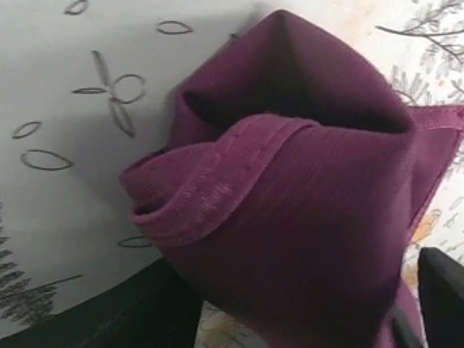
(1) Fingertips to the cloth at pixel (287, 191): how far in centimeters? Answer in JSON.
Solution: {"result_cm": 5.1}
